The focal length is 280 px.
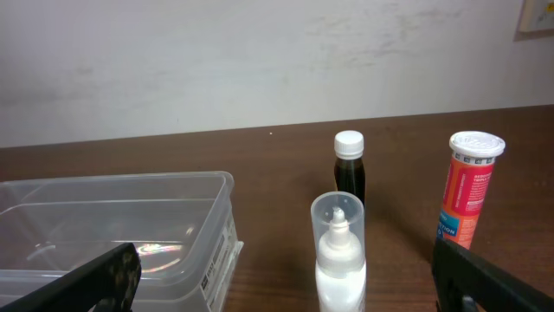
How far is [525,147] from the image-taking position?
42.9cm

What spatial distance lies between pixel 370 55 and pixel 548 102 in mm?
371

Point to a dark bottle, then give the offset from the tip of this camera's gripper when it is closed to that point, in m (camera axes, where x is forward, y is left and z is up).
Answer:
(348, 169), offset (0.205, -0.079, 0.019)

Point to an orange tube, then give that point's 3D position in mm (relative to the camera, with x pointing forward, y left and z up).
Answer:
[467,191], at (221, -154, -29)

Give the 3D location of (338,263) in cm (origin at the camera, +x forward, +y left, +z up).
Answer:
(15.5, -3.6, -6.0)

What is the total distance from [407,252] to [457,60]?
0.44 m

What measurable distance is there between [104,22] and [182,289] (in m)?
0.61

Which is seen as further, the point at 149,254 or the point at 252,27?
the point at 252,27

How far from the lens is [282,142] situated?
559mm

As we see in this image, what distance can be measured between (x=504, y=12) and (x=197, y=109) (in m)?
0.63

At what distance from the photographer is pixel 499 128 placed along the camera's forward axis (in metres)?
0.49

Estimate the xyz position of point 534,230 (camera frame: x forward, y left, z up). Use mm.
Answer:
(295, -275, -79)

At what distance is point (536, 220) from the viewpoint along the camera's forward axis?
30.6 centimetres

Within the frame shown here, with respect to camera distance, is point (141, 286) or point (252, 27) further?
point (252, 27)

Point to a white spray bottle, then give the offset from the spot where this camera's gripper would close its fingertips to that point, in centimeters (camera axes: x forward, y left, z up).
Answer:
[339, 255], offset (5.9, -3.6, -2.0)

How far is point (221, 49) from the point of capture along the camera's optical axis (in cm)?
58.8

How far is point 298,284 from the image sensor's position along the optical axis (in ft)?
0.92

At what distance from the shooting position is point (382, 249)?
301 mm

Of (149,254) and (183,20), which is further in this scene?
(183,20)

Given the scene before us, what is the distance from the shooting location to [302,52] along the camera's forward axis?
0.57 m
